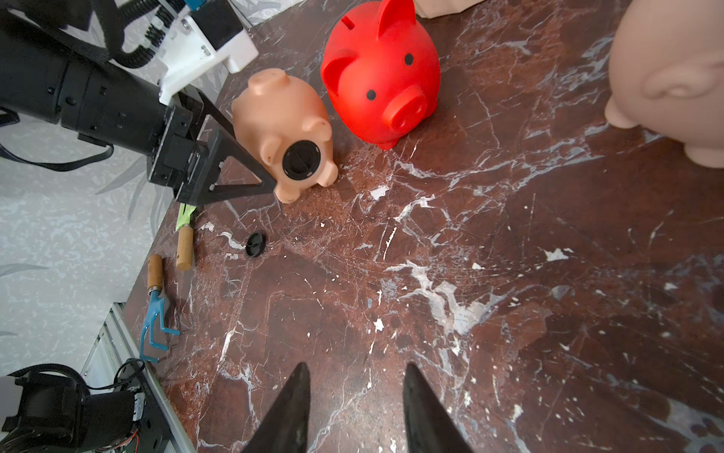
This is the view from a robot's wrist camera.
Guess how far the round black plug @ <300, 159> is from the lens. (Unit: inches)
approximately 11.0 in

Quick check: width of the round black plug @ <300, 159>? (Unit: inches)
approximately 1.6 in

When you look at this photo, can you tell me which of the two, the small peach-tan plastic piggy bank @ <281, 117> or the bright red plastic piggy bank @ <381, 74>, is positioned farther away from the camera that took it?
the small peach-tan plastic piggy bank

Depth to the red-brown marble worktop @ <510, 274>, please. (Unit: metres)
approximately 0.187 m

